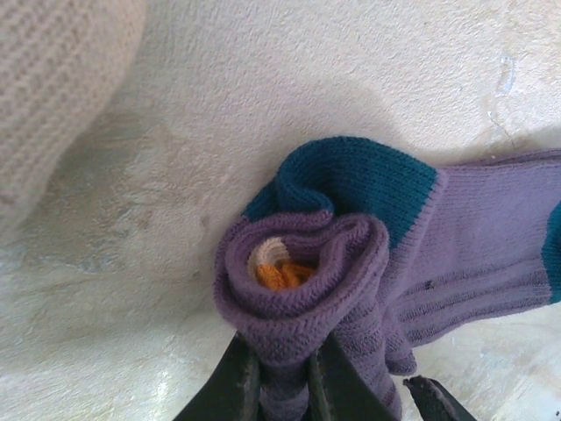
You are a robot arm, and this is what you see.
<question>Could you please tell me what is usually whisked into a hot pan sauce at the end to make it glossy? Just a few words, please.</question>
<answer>Cold butter</answer>
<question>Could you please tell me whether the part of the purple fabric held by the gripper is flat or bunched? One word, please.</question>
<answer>Bunched</answer>
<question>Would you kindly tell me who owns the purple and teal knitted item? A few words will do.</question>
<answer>Can't tell from the photo</answer>
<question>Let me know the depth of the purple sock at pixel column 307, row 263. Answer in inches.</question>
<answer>The depth is 3.4 inches.</answer>
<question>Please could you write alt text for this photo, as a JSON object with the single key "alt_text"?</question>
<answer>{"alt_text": "A dark gripper holding a purple and teal sock above a pale, worn surface, with a beige knitted item at the upper left."}</answer>
